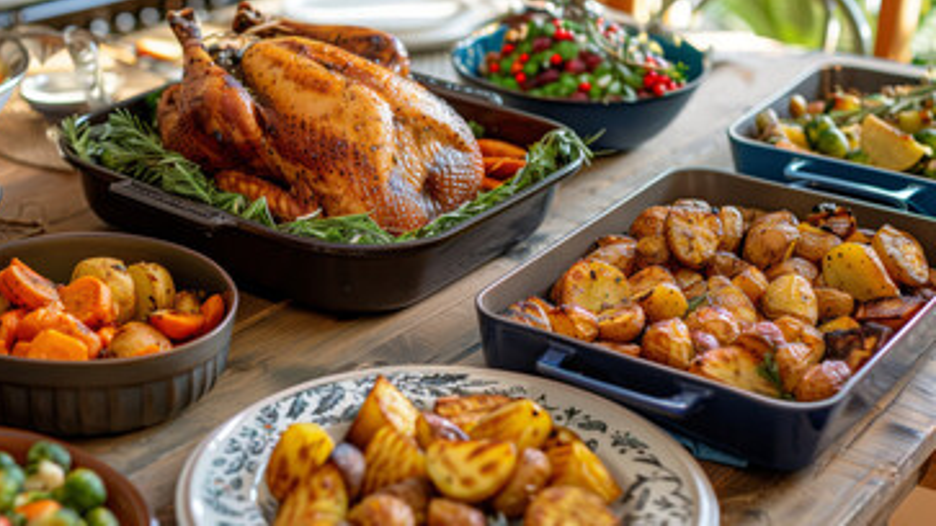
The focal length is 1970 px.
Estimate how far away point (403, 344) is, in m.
1.492
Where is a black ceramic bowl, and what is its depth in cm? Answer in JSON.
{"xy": [76, 380], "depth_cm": 130.7}
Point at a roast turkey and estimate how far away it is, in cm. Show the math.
Position in the image: (318, 125)
Endpoints: (181, 81), (480, 176)
Apparent size = √((480 - 181)² + (176 - 81)²) = 314 px
Real size ≈ 25.4 cm
Depth = focal length · real size / apparent size = 1970 · 25.4 / 314 = 159.4 cm
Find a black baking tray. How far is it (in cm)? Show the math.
Position in the image: (318, 256)
Endpoints: (107, 220), (540, 220)
Apparent size = 540 - 107 = 433 px
Real size ≈ 33.2 cm
Depth = focal length · real size / apparent size = 1970 · 33.2 / 433 = 151.0 cm
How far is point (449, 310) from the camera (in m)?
1.542
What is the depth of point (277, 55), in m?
1.643
